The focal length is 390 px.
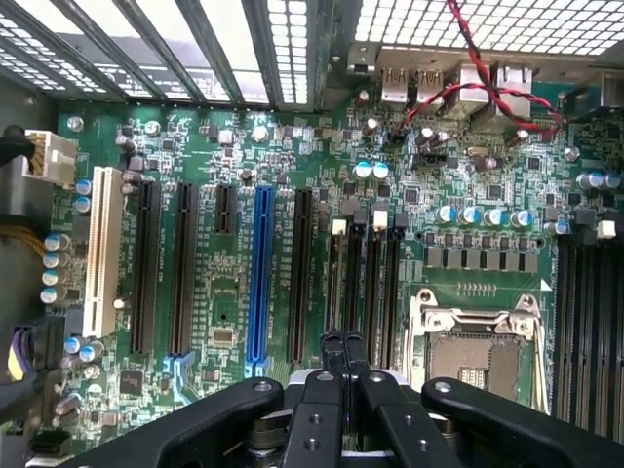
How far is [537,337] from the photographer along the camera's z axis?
8.01 inches

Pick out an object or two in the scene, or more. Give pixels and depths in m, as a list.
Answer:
- processor socket (478,351): 0.204 m

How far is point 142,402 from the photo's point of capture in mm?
204

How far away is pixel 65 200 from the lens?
0.205m

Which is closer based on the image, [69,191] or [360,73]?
[360,73]

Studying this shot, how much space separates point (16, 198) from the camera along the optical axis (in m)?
0.191

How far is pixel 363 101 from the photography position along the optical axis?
199 millimetres

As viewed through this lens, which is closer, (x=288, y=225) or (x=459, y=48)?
(x=459, y=48)

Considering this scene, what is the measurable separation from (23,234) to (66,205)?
0.99 inches

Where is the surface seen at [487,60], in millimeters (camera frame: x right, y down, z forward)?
(83, -83, 178)

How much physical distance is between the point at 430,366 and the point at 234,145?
0.158 m

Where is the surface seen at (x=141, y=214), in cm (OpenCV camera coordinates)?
(-8.7, -1.2, 19.6)

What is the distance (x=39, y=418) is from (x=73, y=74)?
16.9 centimetres

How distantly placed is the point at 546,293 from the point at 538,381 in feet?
0.158

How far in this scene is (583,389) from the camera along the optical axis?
0.203 m

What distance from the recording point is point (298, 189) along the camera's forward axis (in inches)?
7.75

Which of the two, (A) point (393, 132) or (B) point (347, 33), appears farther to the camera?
(A) point (393, 132)

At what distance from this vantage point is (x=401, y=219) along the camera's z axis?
7.42 inches
